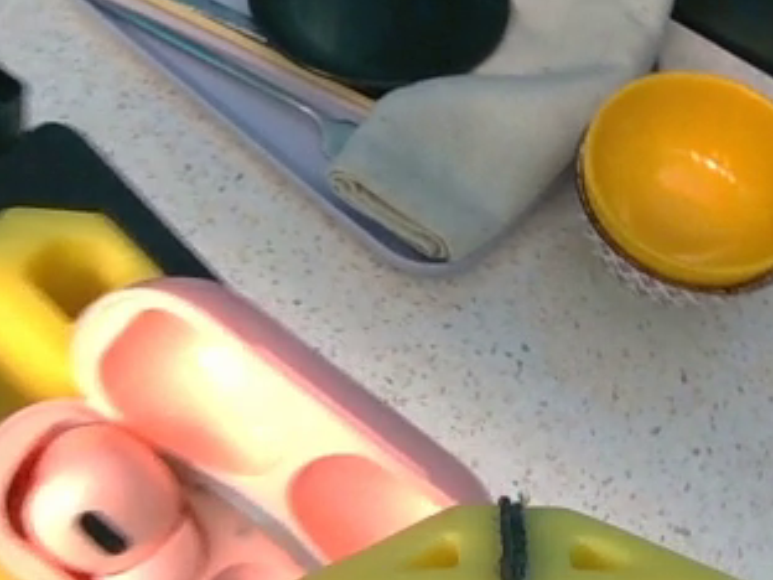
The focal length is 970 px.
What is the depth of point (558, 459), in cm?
43.4
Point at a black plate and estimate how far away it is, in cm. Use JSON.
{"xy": [382, 1], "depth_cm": 56.3}
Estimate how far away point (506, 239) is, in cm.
49.9
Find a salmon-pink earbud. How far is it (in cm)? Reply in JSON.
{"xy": [107, 511], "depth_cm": 10.6}
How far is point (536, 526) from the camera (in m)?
0.083
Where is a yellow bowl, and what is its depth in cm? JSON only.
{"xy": [702, 174], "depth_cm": 48.8}
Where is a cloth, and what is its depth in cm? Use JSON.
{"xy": [454, 157], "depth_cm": 47.9}
